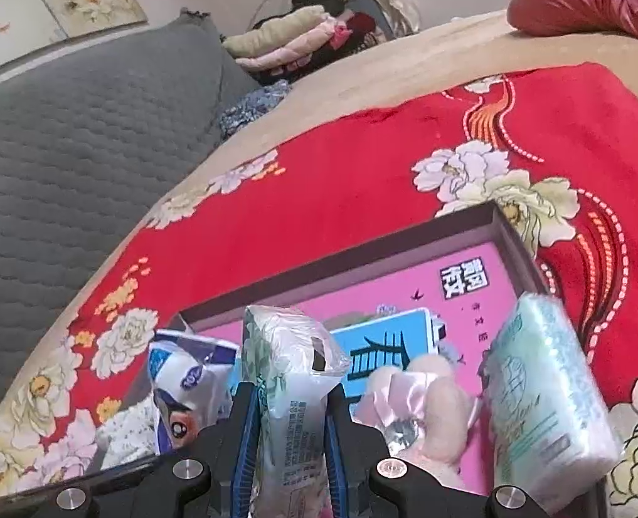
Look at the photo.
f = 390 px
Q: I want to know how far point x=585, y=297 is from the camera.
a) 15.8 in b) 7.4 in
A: b
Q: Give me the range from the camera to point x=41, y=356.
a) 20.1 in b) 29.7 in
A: a
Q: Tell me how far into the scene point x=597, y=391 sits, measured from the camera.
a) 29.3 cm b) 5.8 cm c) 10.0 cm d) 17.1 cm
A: c
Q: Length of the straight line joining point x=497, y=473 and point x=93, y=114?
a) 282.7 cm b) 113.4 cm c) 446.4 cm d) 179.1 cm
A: b
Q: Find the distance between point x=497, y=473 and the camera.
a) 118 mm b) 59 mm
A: a
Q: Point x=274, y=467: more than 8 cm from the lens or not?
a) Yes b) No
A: a
